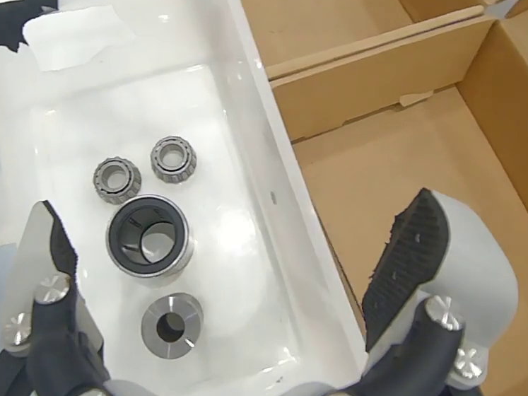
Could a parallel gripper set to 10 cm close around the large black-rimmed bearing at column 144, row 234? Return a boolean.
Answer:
true
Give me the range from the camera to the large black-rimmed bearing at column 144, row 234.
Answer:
approximately 24.9 cm
